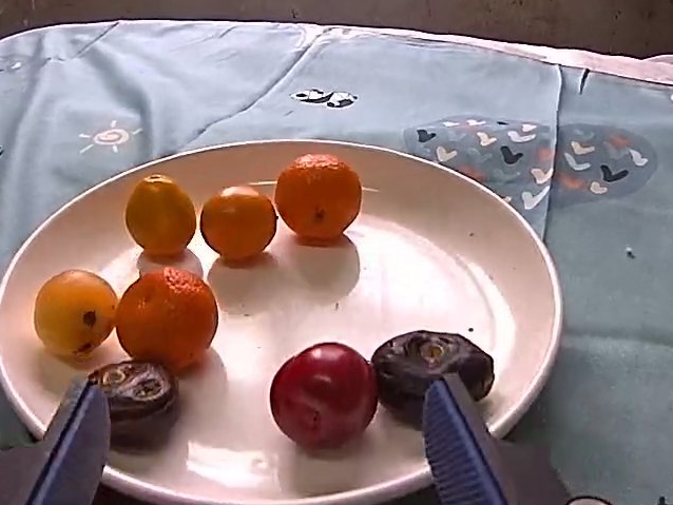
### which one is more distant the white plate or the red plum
white plate

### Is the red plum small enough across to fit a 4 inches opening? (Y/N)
Y.

